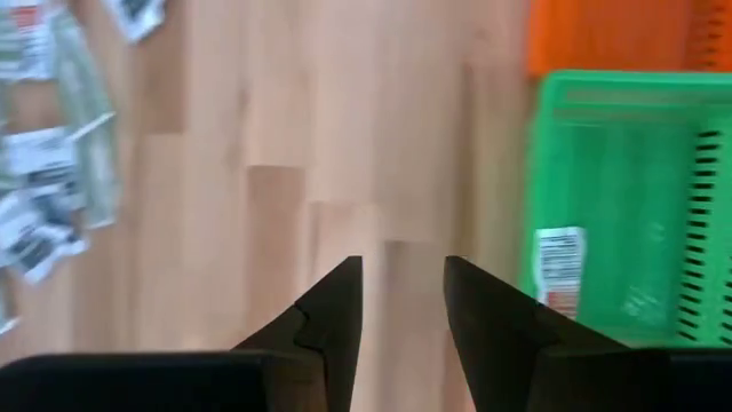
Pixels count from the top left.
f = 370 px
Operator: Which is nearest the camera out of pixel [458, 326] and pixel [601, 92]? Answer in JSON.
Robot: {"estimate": "pixel [458, 326]"}
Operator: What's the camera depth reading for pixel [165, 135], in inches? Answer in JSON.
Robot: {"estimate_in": 9.8}
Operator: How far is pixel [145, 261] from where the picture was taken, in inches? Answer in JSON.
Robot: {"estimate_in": 10.1}
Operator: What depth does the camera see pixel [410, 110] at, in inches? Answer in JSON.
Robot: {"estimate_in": 9.2}
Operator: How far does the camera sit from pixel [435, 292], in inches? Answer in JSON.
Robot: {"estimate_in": 9.4}
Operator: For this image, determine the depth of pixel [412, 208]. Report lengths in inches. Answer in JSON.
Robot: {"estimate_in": 9.3}
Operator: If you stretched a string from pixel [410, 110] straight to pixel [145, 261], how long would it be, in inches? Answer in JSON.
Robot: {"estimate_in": 8.1}
